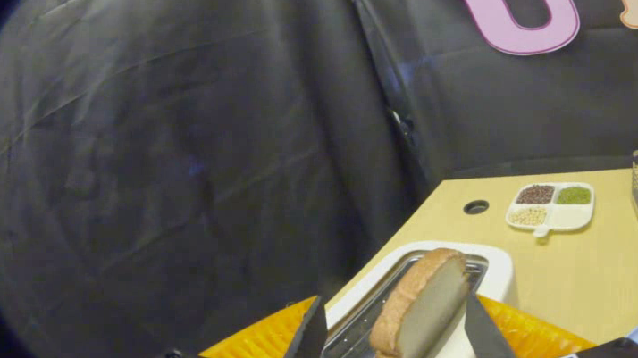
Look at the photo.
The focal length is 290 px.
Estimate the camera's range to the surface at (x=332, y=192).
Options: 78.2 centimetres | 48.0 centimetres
78.2 centimetres
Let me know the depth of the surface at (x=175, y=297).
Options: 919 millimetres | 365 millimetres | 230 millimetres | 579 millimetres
579 millimetres
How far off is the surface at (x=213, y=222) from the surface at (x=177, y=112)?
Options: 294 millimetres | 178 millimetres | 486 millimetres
294 millimetres
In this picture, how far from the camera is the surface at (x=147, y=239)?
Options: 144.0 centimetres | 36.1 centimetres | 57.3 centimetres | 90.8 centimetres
57.3 centimetres
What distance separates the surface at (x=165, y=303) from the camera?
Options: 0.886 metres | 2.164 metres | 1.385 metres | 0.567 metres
0.567 metres
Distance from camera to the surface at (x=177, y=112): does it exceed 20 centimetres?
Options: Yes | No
Yes
